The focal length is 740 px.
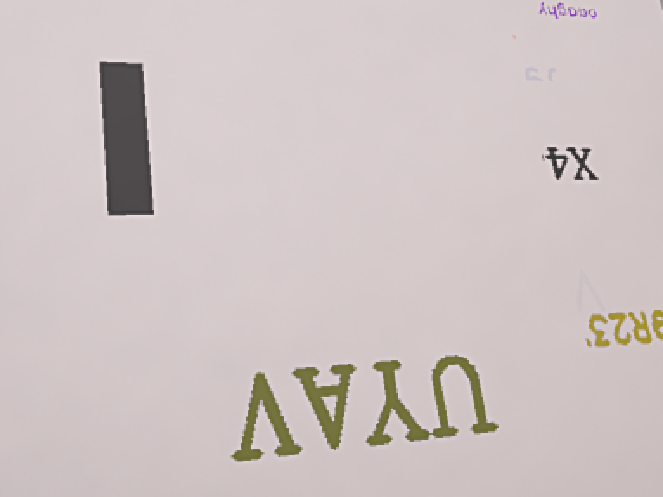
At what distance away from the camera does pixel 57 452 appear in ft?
0.406

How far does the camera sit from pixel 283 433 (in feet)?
0.459

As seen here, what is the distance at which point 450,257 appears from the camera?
0.165m

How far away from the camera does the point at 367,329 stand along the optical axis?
0.501 feet

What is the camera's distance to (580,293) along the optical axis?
17.5 cm

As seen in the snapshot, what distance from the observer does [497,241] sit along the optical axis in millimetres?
171

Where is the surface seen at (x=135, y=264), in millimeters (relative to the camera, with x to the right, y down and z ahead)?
(-37, 3, 138)

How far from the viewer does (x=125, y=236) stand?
0.139 meters

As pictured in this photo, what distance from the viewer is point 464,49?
18.4 centimetres

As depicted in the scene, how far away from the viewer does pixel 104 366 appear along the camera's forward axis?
0.131 meters

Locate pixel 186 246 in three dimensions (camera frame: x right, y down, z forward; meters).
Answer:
(-0.029, 0.000, 0.143)
